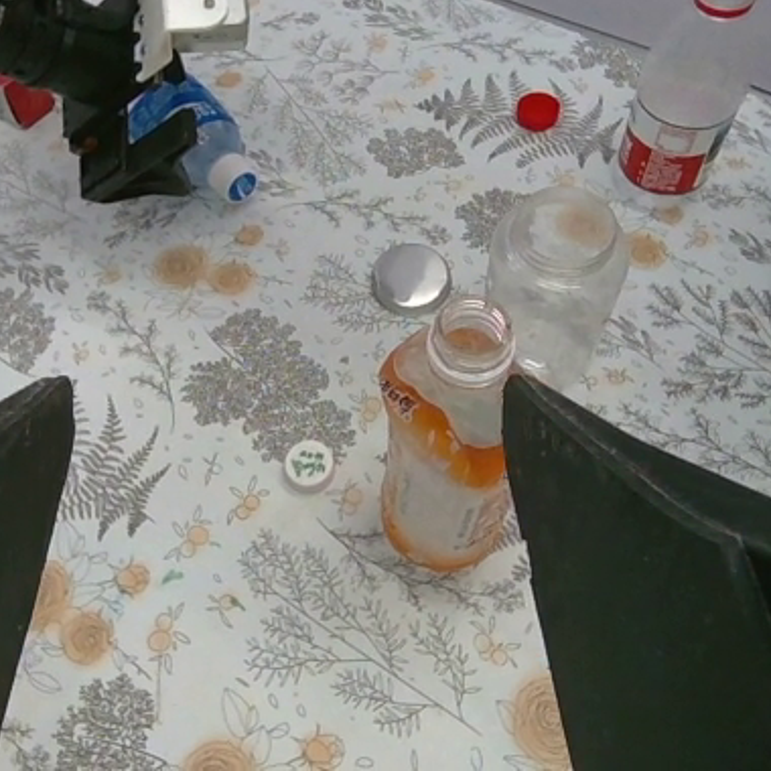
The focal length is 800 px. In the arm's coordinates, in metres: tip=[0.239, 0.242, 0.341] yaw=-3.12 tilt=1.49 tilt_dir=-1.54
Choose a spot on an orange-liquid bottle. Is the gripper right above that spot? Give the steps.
Orange-liquid bottle: at (447, 502)
Going straight down, the gripper lands at: (379, 690)
Error right in the image ≈ 0.038 m
Error up in the image ≈ 0.052 m
Image right, in the arm's axes = (cos(yaw), sin(yaw)) = (cos(-3.12), sin(-3.12)) = (-1.000, -0.022)
Image up, in the arm's axes = (-sin(yaw), cos(yaw)) = (0.022, -1.000)
Move = error right × image right + error up × image up = 0.038 × (-1.000, -0.022) + 0.052 × (0.022, -1.000) = (-0.037, -0.053) m
Target = tip + move = (0.239, 0.242) + (-0.037, -0.053) = (0.202, 0.189) m
Length of the move = √((-0.037)² + (-0.053)²) = 0.065 m
Lined up (within 0.02 m)? 0.065 ≥ 0.02, so no
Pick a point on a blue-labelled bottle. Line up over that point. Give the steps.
Blue-labelled bottle: at (218, 167)
Going straight down, the gripper lands at: (379, 690)
Error right in the image ≈ -0.093 m
Error up in the image ≈ 0.333 m
Image right, in the arm's axes = (cos(yaw), sin(yaw)) = (cos(-3.12), sin(-3.12)) = (-1.000, -0.022)
Image up, in the arm's axes = (-sin(yaw), cos(yaw)) = (0.022, -1.000)
Move = error right × image right + error up × image up = -0.093 × (-1.000, -0.022) + 0.333 × (0.022, -1.000) = (0.100, -0.331) m
Target = tip + move = (0.239, 0.242) + (0.100, -0.331) = (0.339, -0.089) m
Length of the move = √(0.100² + (-0.331)²) = 0.346 m
Lined up to begin with (within 0.02 m)? 0.346 ≥ 0.02, so no
